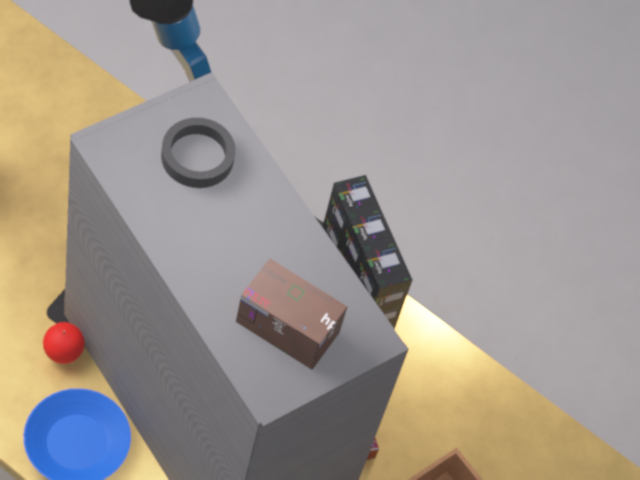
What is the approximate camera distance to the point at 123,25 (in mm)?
4211

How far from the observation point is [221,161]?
2.536 meters

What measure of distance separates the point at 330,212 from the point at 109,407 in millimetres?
457

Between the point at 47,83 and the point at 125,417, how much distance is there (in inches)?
25.83

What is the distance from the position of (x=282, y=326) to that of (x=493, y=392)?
2.401 feet

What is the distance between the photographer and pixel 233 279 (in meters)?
2.444

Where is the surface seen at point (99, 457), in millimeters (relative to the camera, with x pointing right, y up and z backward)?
(-339, -334, -2833)

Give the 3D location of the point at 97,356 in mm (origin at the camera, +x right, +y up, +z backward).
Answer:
(-348, -182, -2887)

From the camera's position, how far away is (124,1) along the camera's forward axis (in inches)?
167.19

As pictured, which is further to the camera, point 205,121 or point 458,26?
point 458,26

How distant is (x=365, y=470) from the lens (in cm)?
288.6

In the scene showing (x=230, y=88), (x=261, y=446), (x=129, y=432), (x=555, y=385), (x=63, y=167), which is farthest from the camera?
(x=230, y=88)

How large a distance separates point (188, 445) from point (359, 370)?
37.5 centimetres

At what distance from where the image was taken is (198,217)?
8.154 ft

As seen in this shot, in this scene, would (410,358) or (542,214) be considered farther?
(542,214)

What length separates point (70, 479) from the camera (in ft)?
9.167

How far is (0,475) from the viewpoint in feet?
11.864
